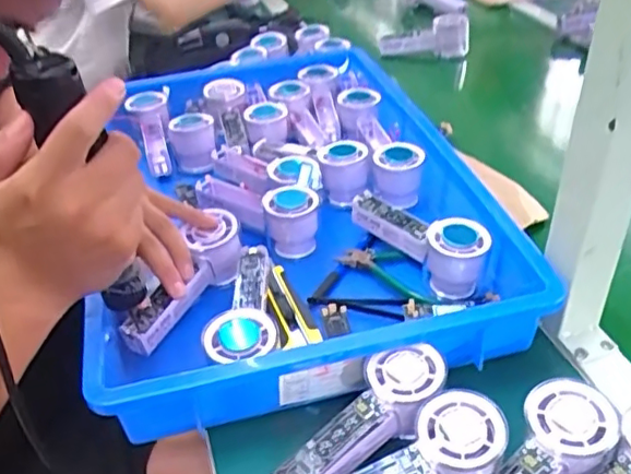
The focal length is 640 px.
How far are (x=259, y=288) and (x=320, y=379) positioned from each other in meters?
0.112

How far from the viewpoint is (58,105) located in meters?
0.374

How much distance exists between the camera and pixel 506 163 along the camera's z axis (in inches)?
78.99

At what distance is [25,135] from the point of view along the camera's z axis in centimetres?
38.3

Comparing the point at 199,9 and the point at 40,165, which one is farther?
the point at 199,9

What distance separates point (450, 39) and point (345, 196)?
0.516 m

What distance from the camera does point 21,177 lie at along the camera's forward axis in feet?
1.265

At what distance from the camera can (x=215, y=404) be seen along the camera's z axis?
0.461 meters

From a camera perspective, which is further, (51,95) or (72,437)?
(72,437)

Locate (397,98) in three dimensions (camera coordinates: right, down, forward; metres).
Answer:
(0.103, -0.173, 0.797)

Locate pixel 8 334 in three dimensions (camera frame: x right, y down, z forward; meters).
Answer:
(-0.215, 0.068, 0.445)

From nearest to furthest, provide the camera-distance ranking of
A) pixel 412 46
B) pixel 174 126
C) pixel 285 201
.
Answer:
1. pixel 285 201
2. pixel 174 126
3. pixel 412 46

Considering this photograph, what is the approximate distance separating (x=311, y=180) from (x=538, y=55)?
123.4cm

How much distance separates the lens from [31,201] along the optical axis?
38.0 cm

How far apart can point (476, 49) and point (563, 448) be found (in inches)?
57.35

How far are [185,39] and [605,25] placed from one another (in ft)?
2.624

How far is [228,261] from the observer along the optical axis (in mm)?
597

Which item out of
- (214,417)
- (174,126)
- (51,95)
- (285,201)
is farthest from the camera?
(174,126)

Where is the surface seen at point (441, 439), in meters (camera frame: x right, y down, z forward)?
(0.083, 0.133, 0.419)

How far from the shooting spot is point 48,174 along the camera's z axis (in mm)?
379

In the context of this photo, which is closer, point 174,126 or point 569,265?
point 569,265

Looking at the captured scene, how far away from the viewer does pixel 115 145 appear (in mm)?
413

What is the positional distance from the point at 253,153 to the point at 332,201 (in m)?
0.123
